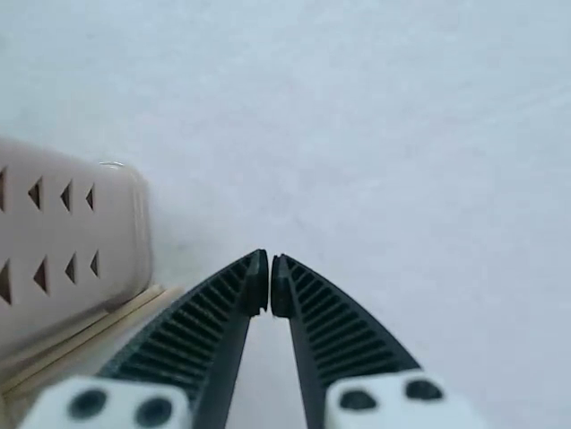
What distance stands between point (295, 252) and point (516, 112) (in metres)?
0.127

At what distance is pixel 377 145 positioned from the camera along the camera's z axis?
0.203 meters

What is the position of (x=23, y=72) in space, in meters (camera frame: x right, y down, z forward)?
(-0.143, -0.078, 0.220)

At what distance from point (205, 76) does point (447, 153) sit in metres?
0.128

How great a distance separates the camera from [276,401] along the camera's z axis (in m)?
0.206

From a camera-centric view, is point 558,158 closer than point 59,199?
No

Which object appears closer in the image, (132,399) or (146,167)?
(132,399)

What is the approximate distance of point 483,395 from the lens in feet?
0.650

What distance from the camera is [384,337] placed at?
0.098m

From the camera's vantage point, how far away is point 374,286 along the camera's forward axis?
20.3cm

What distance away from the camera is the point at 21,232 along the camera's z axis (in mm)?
127

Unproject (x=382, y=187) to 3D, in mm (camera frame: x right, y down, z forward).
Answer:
(48, -14, 202)

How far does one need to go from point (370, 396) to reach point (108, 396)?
5.0 centimetres

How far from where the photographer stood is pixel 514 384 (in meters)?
0.197

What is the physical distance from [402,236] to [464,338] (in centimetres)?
5.7

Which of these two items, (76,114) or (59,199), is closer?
(59,199)

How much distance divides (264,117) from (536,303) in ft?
0.524

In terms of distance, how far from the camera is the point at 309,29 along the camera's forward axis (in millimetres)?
206

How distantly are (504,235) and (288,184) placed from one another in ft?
0.350

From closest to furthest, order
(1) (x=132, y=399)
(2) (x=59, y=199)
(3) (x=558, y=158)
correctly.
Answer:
(1) (x=132, y=399) < (2) (x=59, y=199) < (3) (x=558, y=158)

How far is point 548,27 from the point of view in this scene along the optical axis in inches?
7.73

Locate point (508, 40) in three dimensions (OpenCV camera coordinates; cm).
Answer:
(10.8, -8.4, 19.8)

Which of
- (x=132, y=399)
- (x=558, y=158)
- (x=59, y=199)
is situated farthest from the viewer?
(x=558, y=158)
